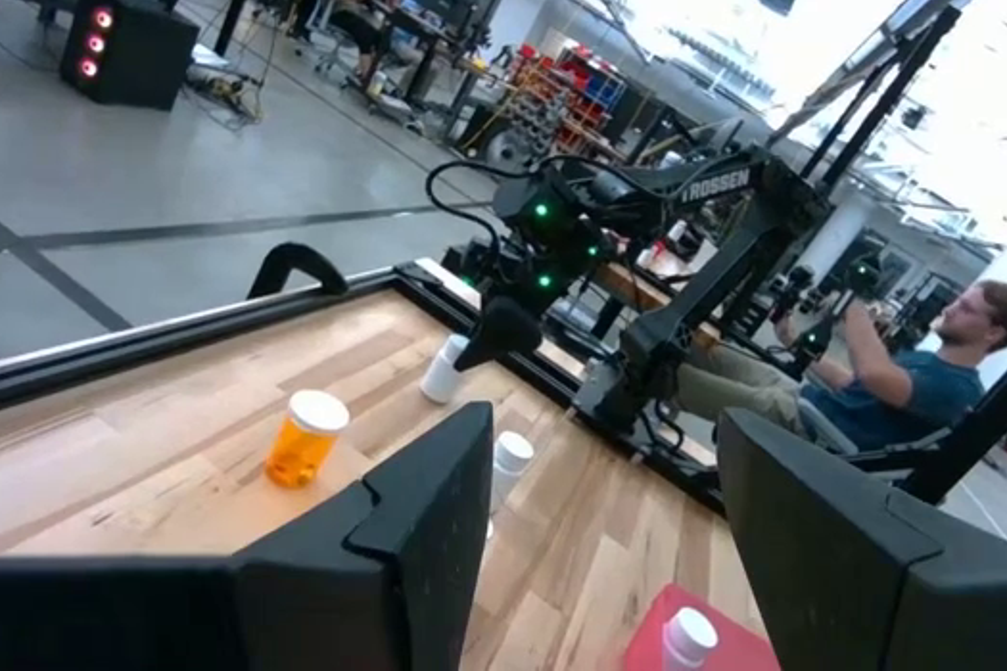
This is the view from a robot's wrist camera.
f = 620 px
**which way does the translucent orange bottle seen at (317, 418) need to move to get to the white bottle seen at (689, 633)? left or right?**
right

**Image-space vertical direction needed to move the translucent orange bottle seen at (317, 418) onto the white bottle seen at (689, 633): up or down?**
down

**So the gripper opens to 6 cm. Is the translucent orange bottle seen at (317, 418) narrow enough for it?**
yes

